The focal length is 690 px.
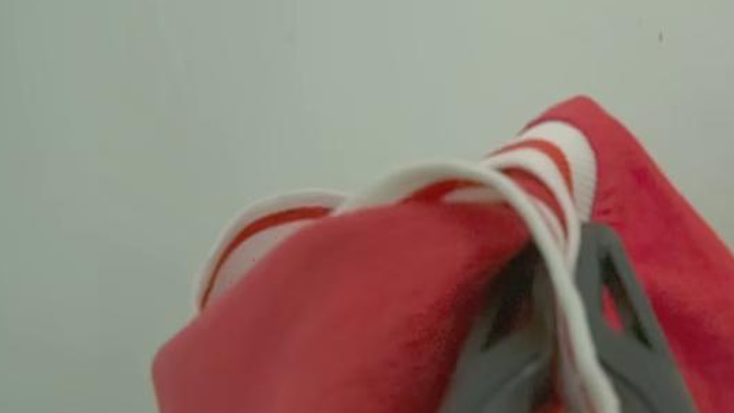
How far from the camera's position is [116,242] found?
2.087ft

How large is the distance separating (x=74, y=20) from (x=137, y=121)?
0.281ft

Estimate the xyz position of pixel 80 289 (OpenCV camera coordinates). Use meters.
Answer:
(-0.231, 0.068, 0.644)

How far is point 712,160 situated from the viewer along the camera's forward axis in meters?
0.723

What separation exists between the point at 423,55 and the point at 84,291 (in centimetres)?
34.9

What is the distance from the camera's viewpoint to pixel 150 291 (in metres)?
0.656

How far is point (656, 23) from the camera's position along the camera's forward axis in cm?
65.2

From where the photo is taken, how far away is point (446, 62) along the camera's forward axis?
0.630 metres

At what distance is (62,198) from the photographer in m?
0.616

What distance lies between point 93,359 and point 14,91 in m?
0.236

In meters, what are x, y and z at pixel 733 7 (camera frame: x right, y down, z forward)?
(0.385, -0.215, 0.660)

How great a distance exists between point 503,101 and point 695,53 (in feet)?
0.736

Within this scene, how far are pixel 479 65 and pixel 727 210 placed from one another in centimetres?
36.9

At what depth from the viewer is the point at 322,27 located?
603 mm

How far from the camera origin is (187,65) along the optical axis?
59.6 centimetres

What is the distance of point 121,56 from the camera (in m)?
0.586

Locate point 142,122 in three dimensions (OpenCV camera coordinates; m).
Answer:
(-0.174, -0.068, 0.606)
